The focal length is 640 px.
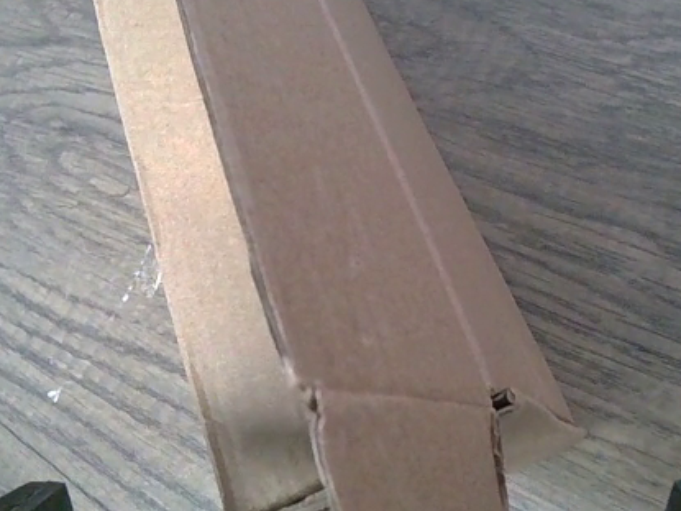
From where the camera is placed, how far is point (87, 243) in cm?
26.6

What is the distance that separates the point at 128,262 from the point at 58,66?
0.116 meters

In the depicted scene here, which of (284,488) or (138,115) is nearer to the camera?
(284,488)

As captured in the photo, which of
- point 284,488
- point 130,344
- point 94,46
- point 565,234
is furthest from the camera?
point 94,46

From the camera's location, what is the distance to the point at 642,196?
0.183 metres

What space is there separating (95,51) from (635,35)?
0.228 metres

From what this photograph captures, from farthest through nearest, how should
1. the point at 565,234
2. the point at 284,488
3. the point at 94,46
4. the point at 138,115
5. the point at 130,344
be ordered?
1. the point at 94,46
2. the point at 130,344
3. the point at 565,234
4. the point at 138,115
5. the point at 284,488

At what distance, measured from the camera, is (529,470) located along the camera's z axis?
17.3 centimetres

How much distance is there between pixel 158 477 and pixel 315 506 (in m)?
0.139

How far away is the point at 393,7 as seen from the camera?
9.41 inches

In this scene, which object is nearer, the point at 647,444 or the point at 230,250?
the point at 230,250

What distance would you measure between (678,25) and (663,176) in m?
0.049

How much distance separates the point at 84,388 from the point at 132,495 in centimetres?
4.7

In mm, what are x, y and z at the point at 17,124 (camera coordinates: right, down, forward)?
(-152, -61, 307)

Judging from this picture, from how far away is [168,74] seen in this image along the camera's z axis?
13.9 centimetres

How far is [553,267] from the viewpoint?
0.187 metres

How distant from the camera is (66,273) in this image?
10.46 inches

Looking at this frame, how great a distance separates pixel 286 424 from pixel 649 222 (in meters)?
0.129

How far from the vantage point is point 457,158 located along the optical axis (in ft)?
0.690

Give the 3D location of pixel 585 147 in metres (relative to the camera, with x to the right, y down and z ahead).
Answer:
(0.075, -0.033, 0.194)

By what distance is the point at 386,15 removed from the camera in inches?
9.40

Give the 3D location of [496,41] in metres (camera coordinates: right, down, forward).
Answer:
(0.053, -0.072, 0.217)

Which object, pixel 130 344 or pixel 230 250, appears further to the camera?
pixel 130 344
